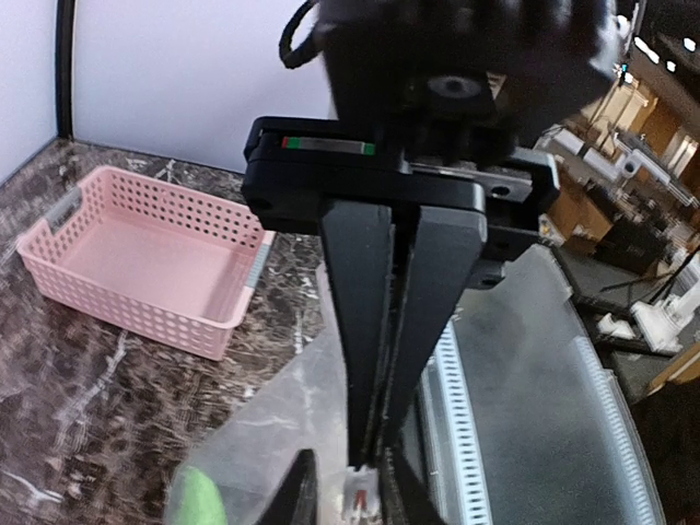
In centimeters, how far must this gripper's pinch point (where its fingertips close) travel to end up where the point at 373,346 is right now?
3.3

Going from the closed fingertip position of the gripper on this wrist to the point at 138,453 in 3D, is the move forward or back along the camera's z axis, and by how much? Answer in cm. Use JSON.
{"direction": "forward", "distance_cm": 21.4}

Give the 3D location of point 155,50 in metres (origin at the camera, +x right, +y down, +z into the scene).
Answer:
(-0.366, -0.422, 0.598)

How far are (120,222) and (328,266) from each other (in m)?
0.54

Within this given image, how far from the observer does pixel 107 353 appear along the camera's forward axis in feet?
1.21

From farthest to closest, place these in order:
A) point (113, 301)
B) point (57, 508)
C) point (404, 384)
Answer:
1. point (113, 301)
2. point (57, 508)
3. point (404, 384)

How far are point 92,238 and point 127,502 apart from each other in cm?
37.6

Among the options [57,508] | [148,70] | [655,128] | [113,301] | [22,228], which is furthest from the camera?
[655,128]

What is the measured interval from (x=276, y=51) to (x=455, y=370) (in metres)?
0.63

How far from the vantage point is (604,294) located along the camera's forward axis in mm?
2520

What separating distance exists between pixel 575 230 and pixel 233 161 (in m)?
3.06

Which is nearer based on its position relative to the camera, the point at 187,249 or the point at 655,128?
the point at 187,249

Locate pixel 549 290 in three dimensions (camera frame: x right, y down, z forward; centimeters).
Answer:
(47.8, 6.0, 76.8)

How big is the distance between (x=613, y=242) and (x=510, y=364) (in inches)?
128.54

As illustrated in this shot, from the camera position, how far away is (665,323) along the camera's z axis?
0.72 m

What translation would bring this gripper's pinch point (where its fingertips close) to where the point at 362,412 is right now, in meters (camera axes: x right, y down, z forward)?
(0.004, -0.013, 0.006)

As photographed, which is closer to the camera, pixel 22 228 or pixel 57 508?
pixel 57 508

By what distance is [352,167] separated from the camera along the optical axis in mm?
106

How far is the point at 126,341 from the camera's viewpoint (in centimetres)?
39.0

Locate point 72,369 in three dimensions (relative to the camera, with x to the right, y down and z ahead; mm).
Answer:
(-302, 118, 338)

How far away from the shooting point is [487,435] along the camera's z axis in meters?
0.45

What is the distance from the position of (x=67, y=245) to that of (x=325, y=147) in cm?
49.3

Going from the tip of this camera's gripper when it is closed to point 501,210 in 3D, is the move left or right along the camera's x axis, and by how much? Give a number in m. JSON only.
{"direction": "right", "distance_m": 0.053}

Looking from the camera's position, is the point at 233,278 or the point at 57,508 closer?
the point at 57,508

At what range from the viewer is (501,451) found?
432 millimetres

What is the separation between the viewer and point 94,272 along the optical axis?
0.44 metres

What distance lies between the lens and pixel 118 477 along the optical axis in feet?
0.92
